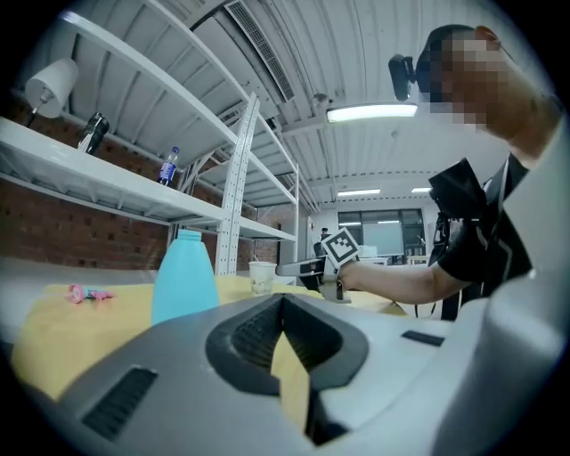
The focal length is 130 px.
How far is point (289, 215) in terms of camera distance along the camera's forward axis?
10.417ft

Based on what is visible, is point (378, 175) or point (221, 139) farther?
point (378, 175)

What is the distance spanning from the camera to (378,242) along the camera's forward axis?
14.532 ft

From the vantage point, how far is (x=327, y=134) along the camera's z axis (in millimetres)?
2061

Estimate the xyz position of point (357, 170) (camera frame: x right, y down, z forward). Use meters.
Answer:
(1.867, -1.453, 2.993)

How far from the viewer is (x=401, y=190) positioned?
11.388 feet

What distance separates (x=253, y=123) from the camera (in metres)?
0.774

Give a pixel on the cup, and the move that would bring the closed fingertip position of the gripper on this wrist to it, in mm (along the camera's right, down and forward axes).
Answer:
(263, 277), offset (-60, 72, 217)

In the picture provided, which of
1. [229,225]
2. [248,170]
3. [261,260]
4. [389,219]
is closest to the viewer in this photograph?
[229,225]

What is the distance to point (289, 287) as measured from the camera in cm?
44.6

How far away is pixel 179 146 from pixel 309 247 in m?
2.265

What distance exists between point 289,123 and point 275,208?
152.9 cm

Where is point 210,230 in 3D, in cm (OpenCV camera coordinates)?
(-65.6, 2.0, 112.4)

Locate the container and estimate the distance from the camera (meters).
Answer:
[184,272], 0.104 meters

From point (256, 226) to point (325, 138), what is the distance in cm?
232.6

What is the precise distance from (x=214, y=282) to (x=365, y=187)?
4.626 meters

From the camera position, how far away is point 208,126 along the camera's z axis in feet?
1.748

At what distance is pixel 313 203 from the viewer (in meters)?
4.500
